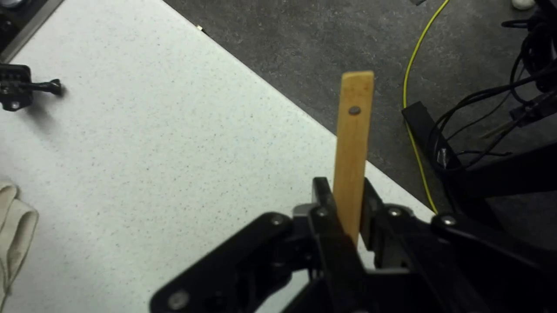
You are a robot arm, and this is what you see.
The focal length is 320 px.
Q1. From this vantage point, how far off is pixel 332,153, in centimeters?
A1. 29.5cm.

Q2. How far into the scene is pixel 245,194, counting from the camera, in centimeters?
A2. 30.6cm.

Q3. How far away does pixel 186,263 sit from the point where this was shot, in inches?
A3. 12.0in.

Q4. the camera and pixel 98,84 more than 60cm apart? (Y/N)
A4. N.

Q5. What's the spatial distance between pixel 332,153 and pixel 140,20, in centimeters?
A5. 26.6cm.

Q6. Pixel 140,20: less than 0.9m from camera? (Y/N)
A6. Y.

